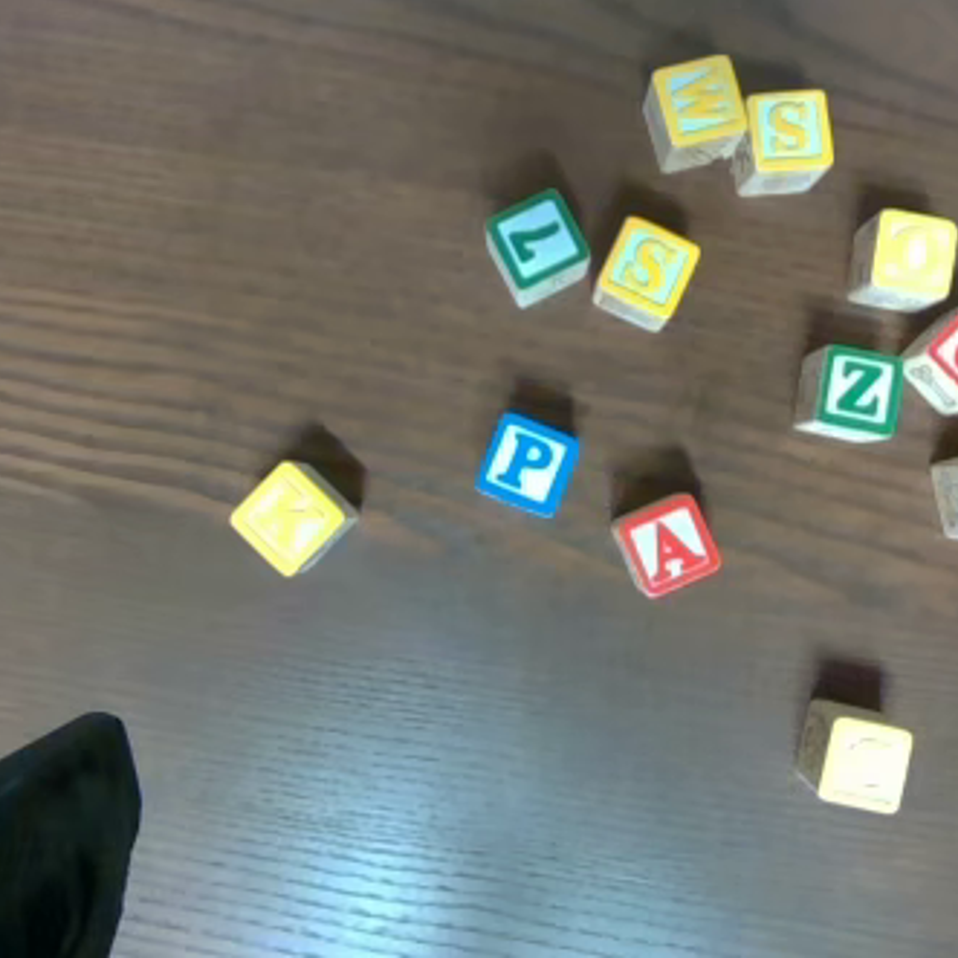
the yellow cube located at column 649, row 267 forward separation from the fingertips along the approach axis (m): 0.27
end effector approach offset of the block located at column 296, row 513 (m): 0.22
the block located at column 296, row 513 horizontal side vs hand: left
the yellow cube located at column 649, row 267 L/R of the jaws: right
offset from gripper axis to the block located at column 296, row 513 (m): left 0.09, down 0.10
